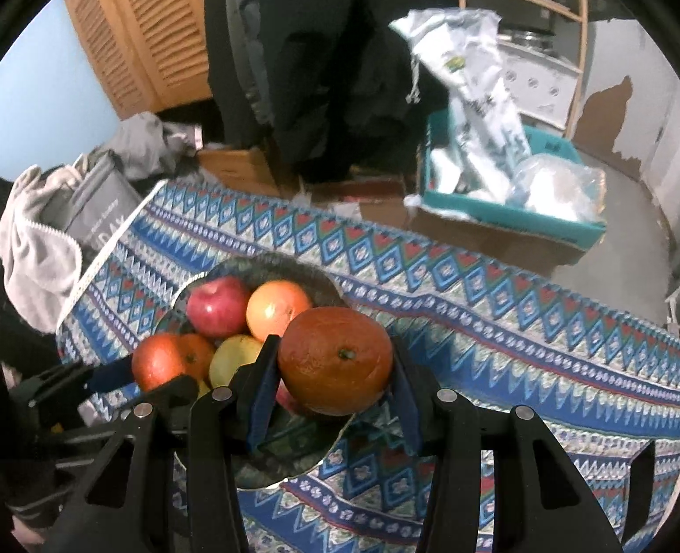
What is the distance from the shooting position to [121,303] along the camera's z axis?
13.46 inches

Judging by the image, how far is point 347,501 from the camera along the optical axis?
0.553 ft

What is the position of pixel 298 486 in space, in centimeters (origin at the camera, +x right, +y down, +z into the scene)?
(-3.8, 19.7, 19.7)

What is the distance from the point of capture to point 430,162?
1.530 feet

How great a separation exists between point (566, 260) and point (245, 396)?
55.1 centimetres

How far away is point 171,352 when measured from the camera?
129 millimetres

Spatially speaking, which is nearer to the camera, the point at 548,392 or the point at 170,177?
the point at 548,392

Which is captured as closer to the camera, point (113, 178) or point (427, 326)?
point (427, 326)

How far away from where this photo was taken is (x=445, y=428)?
2.53 inches

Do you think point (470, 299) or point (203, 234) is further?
point (203, 234)

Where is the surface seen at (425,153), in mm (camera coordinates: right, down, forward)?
(148, -211, 421)

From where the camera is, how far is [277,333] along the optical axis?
9.52 inches

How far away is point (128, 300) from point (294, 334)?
409mm

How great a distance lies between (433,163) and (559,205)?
248 mm

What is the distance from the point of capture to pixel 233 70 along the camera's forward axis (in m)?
0.409

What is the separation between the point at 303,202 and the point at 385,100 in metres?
0.488

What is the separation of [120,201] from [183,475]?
1.973 feet

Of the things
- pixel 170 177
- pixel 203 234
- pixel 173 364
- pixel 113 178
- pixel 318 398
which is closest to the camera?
pixel 318 398

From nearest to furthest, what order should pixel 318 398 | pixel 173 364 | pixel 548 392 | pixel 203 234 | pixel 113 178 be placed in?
pixel 318 398 → pixel 173 364 → pixel 548 392 → pixel 203 234 → pixel 113 178

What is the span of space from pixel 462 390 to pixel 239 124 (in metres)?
0.641

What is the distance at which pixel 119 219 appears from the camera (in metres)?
0.487

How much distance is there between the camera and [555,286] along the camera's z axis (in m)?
0.239

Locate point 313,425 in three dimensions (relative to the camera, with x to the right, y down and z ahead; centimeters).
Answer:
(-2.1, 12.1, 19.8)
